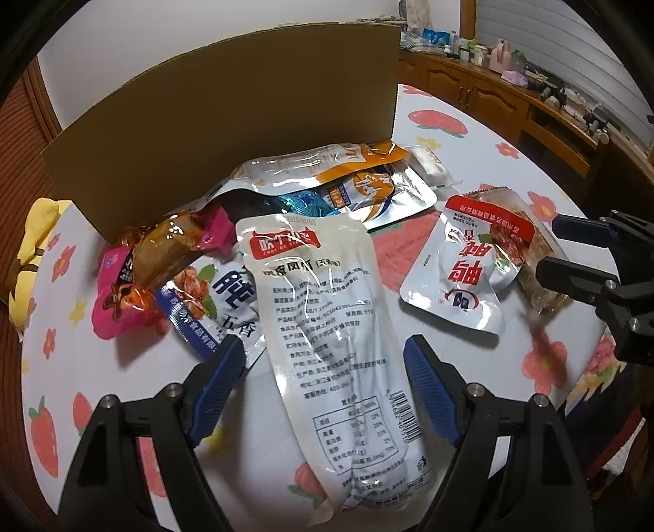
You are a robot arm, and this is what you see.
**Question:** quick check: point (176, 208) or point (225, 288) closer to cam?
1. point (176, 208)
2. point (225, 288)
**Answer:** 2

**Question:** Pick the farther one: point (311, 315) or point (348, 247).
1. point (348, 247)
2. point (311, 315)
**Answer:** 1

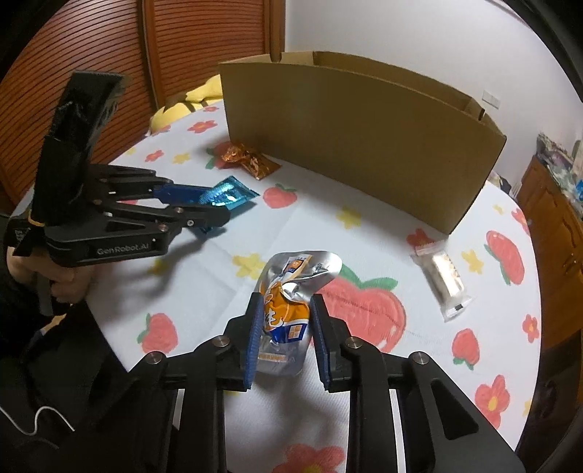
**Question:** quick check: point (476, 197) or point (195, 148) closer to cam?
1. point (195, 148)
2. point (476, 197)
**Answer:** 2

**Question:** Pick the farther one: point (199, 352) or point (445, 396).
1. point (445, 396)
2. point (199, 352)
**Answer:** 2

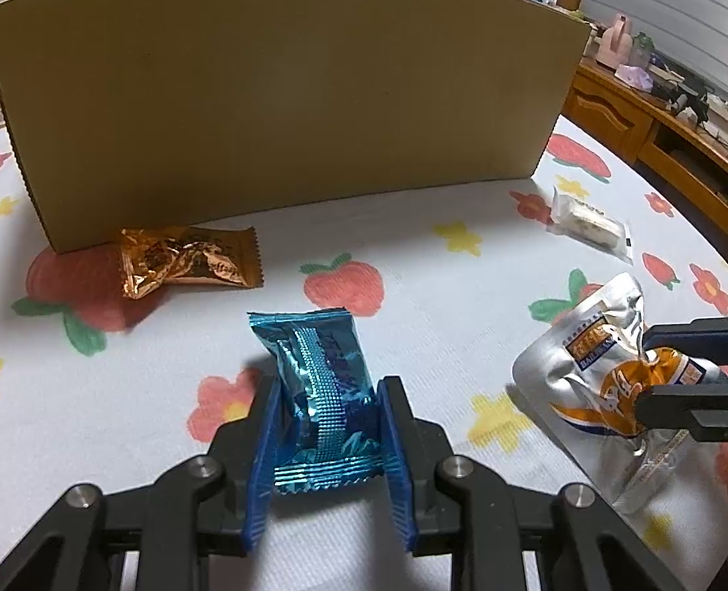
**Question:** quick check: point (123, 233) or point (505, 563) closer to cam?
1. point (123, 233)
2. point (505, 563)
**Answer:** 2

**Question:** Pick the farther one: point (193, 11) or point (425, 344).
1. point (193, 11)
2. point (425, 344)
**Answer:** 2

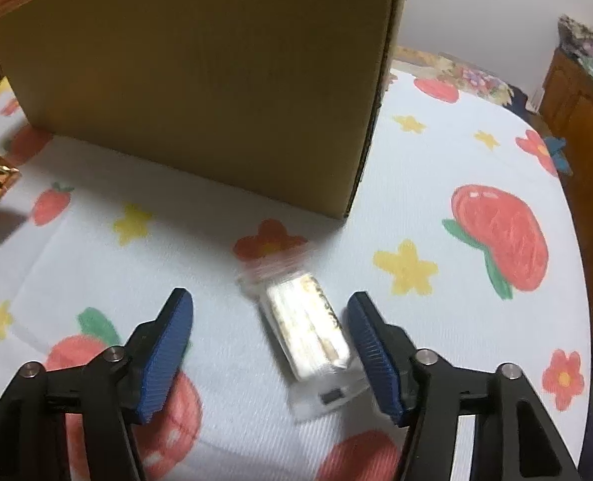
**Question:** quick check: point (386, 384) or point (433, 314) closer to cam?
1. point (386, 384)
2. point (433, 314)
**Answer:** 1

